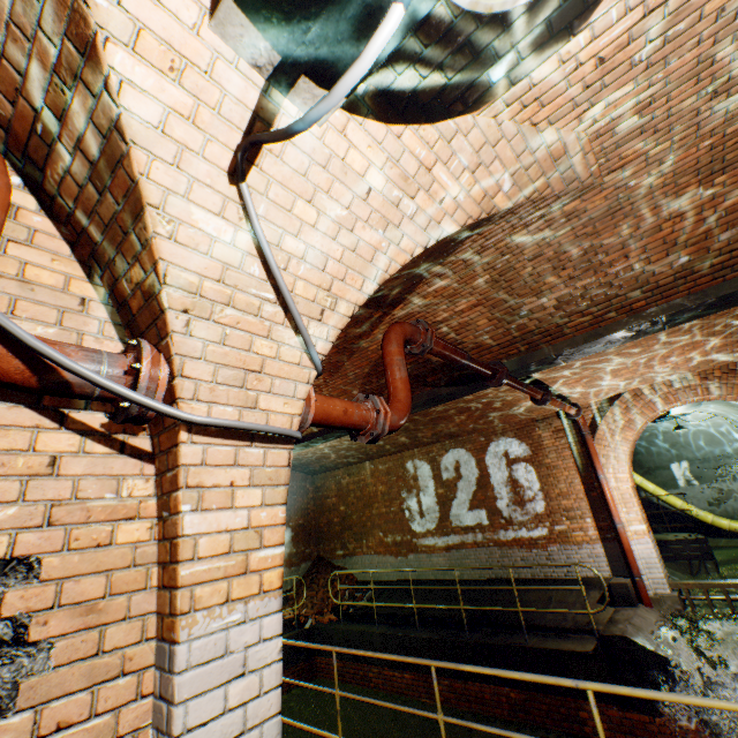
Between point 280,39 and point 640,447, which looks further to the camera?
point 640,447

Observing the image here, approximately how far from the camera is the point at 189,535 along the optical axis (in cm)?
151

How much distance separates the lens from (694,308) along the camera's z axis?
4293 millimetres

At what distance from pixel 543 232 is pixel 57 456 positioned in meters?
3.85

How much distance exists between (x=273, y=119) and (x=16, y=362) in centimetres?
142

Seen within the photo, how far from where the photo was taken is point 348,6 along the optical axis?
4.53 ft

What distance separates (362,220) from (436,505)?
34.4 ft

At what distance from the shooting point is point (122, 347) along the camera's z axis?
179 cm

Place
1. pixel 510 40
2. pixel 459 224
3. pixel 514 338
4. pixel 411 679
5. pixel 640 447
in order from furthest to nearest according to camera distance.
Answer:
pixel 640 447
pixel 411 679
pixel 514 338
pixel 459 224
pixel 510 40

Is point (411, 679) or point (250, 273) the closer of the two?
point (250, 273)

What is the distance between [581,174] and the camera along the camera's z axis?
2816 mm

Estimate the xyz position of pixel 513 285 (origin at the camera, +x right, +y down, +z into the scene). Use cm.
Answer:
(163, -94, 416)

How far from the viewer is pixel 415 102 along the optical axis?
196cm

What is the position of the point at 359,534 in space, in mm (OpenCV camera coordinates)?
(-341, 5760, 12844)

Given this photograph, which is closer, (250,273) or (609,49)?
(250,273)

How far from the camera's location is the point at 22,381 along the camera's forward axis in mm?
1352

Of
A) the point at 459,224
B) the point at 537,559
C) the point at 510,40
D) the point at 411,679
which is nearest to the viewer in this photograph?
the point at 510,40

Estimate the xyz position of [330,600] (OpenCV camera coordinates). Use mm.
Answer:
(-1246, 7455, 11898)

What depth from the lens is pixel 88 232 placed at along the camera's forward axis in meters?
1.72

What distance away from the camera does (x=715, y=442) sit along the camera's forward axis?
45.8 feet

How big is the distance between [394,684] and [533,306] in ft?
29.7

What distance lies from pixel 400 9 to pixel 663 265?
415 cm

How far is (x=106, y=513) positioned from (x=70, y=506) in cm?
13
